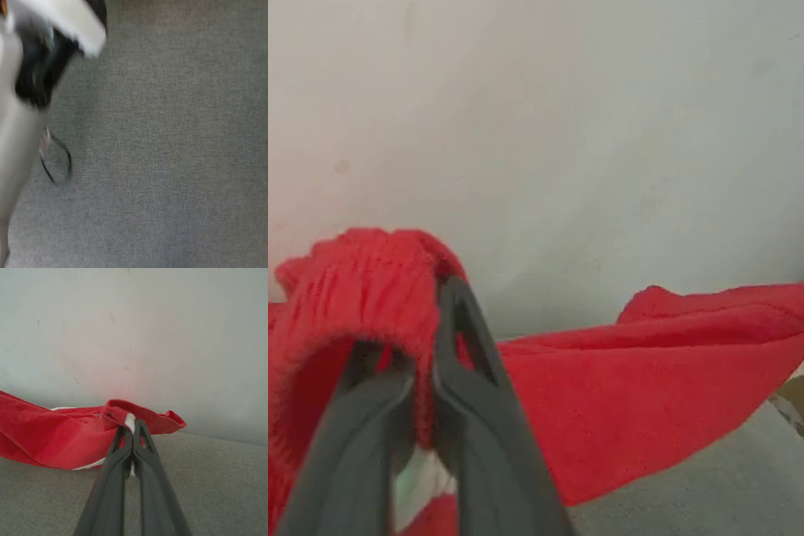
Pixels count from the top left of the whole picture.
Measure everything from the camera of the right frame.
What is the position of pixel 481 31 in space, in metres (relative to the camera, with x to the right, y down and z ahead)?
(-0.026, -0.114, 0.280)

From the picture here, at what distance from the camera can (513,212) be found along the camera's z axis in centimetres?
42.4

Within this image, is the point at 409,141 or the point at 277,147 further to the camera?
the point at 409,141

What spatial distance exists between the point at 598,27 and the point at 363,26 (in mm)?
134

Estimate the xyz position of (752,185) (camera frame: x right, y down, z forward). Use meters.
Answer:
(0.200, -0.079, 0.594)

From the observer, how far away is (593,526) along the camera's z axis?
298mm

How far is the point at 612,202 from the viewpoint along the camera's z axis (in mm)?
482

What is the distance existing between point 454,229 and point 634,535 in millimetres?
206

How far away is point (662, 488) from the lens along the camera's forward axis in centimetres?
35.7

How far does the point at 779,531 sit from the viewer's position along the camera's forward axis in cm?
40.3

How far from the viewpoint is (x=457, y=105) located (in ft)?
1.018

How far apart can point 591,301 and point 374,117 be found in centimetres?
37.7

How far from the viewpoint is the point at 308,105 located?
10.28 inches

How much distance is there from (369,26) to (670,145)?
0.272 meters

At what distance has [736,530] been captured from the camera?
0.372 metres

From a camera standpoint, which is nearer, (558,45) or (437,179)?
(558,45)

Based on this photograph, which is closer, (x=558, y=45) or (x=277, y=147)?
(x=277, y=147)

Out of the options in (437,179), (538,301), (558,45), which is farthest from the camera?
(538,301)

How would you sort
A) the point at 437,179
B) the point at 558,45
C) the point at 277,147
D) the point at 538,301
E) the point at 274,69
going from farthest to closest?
the point at 538,301 > the point at 437,179 > the point at 558,45 > the point at 277,147 > the point at 274,69

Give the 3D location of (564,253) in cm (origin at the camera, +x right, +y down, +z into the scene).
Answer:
(2.1, -1.3, 51.1)

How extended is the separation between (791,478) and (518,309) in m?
0.240

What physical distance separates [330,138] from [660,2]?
0.192 m

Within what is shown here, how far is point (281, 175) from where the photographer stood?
0.943 ft
